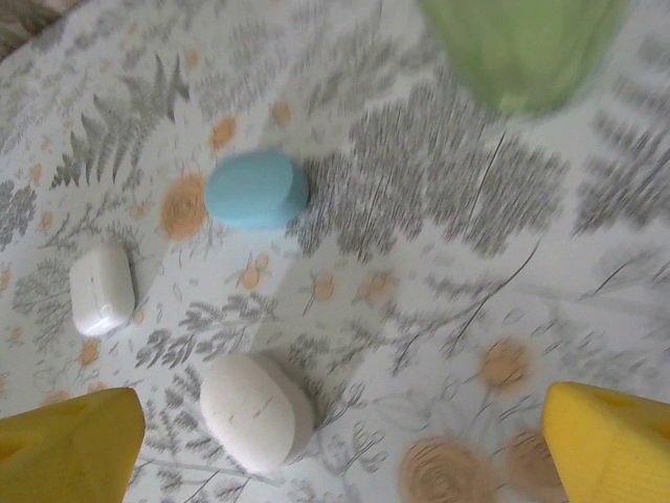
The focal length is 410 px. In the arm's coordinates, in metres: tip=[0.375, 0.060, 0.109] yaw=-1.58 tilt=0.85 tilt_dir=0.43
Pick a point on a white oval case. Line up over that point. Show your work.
White oval case: pixel (257, 412)
Where the gripper would land: (439, 392)
Offset right in the image ≈ -0.076 m
Offset up in the image ≈ -0.008 m
Image right, in the arm's axes = (cos(yaw), sin(yaw)) = (cos(-1.58), sin(-1.58)) = (-0.009, -1.000)
Image up, in the arm's axes = (-sin(yaw), cos(yaw)) = (1.000, -0.009)
Move = offset right × image right + offset up × image up = -0.076 × (-0.009, -1.000) + (-0.008) × (1.000, -0.009) = (-0.007, 0.076) m
Goal = tip + move = (0.375, 0.060) + (-0.007, 0.076) = (0.368, 0.136) m
Distance to move = √((-0.007)² + 0.076²) = 0.076 m
Already lined up (within 0.02 m)? 0.076 ≥ 0.02, so no
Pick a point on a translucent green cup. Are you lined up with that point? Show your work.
Translucent green cup: pixel (523, 47)
Where the gripper would land: (439, 392)
Offset right in the image ≈ 0.053 m
Offset up in the image ≈ 0.114 m
Image right, in the arm's axes = (cos(yaw), sin(yaw)) = (cos(-1.58), sin(-1.58)) = (-0.009, -1.000)
Image up, in the arm's axes = (-sin(yaw), cos(yaw)) = (1.000, -0.009)
Move = offset right × image right + offset up × image up = 0.053 × (-0.009, -1.000) + 0.114 × (1.000, -0.009) = (0.114, -0.054) m
Goal = tip + move = (0.375, 0.060) + (0.114, -0.054) = (0.489, 0.006) m
Distance to move = √(0.114² + (-0.054)²) = 0.126 m
Lined up (within 0.02 m)? 0.126 ≥ 0.02, so no
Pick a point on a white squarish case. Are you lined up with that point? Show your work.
White squarish case: pixel (101, 290)
Where the gripper would land: (439, 392)
Offset right in the image ≈ -0.201 m
Offset up in the image ≈ 0.061 m
Image right, in the arm's axes = (cos(yaw), sin(yaw)) = (cos(-1.58), sin(-1.58)) = (-0.009, -1.000)
Image up, in the arm's axes = (-sin(yaw), cos(yaw)) = (1.000, -0.009)
Move = offset right × image right + offset up × image up = -0.201 × (-0.009, -1.000) + 0.061 × (1.000, -0.009) = (0.063, 0.200) m
Goal = tip + move = (0.375, 0.060) + (0.063, 0.200) = (0.438, 0.260) m
Distance to move = √(0.063² + 0.200²) = 0.210 m
Lined up (within 0.02 m)? 0.210 ≥ 0.02, so no
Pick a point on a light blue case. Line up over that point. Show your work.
Light blue case: pixel (257, 189)
Where the gripper would land: (439, 392)
Offset right in the image ≈ -0.081 m
Offset up in the image ≈ 0.103 m
Image right, in the arm's axes = (cos(yaw), sin(yaw)) = (cos(-1.58), sin(-1.58)) = (-0.009, -1.000)
Image up, in the arm's axes = (-sin(yaw), cos(yaw)) = (1.000, -0.009)
Move = offset right × image right + offset up × image up = -0.081 × (-0.009, -1.000) + 0.103 × (1.000, -0.009) = (0.104, 0.080) m
Goal = tip + move = (0.375, 0.060) + (0.104, 0.080) = (0.479, 0.140) m
Distance to move = √(0.104² + 0.080²) = 0.131 m
Already lined up (within 0.02 m)? 0.131 ≥ 0.02, so no
